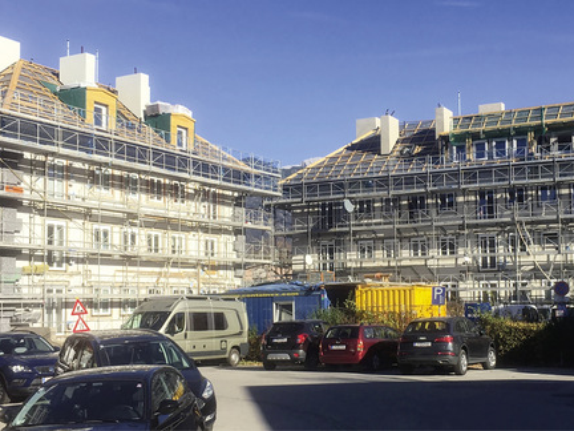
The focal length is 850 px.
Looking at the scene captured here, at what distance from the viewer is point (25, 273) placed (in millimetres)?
36428

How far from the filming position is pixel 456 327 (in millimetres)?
21348

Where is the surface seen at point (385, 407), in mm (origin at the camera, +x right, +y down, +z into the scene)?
(1723, 3342, 14756)

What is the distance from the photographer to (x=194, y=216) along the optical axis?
45.4 metres

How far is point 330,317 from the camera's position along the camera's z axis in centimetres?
2917

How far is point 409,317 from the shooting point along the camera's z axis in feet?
93.6

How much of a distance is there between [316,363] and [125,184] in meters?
20.3

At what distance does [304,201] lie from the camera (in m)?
52.0

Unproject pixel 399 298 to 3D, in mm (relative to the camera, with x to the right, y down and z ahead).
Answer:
(3991, 2954, 30119)

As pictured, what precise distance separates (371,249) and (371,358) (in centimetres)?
2755

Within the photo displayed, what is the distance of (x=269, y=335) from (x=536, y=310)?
14.3 m

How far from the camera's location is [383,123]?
52818 millimetres

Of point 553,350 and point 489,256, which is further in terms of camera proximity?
point 489,256

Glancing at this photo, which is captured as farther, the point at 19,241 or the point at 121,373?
the point at 19,241

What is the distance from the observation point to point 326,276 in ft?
140

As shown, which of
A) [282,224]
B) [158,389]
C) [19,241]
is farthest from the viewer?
[282,224]

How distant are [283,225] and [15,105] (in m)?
22.8

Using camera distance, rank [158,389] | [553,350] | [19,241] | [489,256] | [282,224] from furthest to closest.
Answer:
[282,224]
[489,256]
[19,241]
[553,350]
[158,389]

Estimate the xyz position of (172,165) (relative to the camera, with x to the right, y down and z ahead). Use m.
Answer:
(-5.88, -2.56, 44.22)

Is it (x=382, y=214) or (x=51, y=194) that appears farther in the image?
(x=382, y=214)

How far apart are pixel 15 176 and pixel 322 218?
21.0 meters

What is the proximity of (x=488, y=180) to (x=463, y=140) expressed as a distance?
12.6ft

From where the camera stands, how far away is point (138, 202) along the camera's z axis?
140ft
